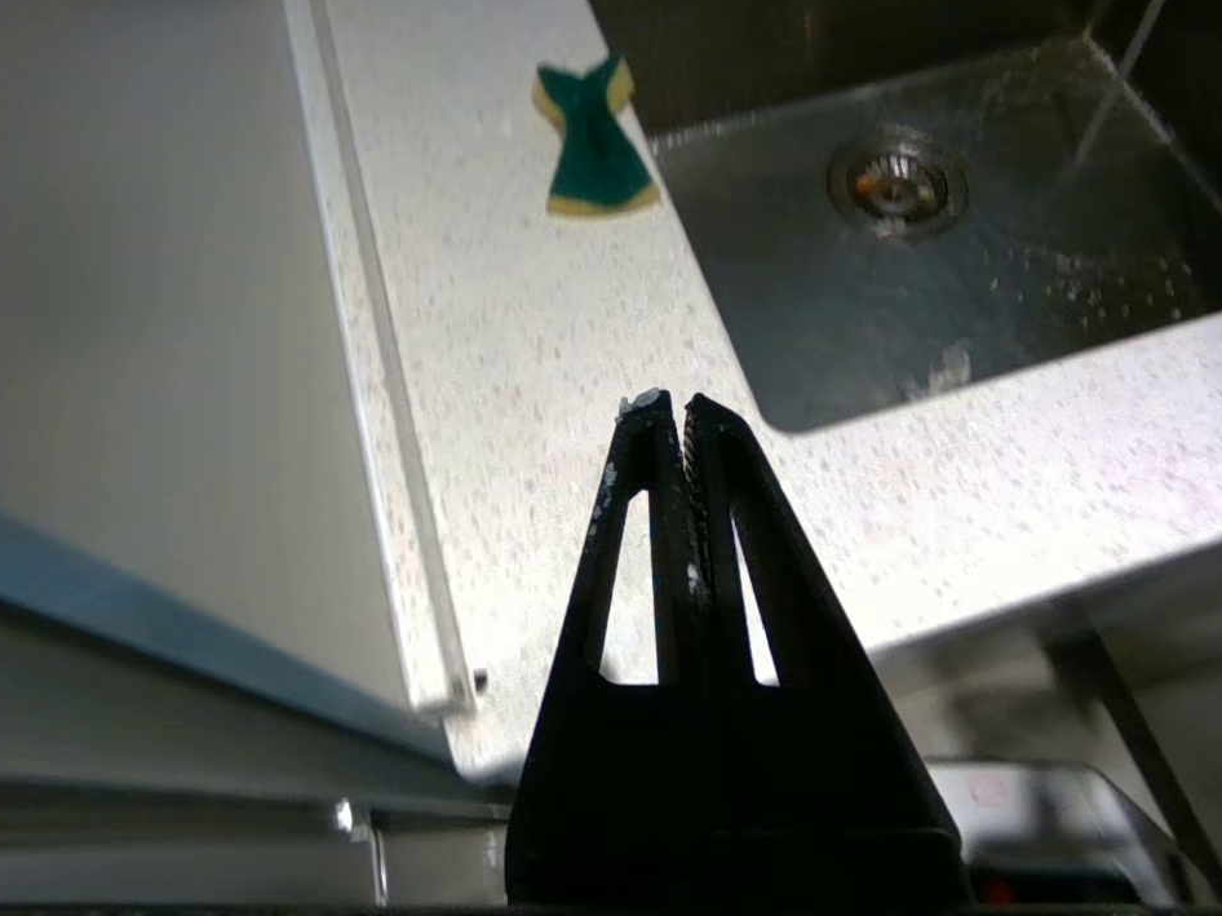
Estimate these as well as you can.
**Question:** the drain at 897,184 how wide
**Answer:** 11.5 cm

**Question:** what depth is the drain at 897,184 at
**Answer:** I'd say 71.5 cm.

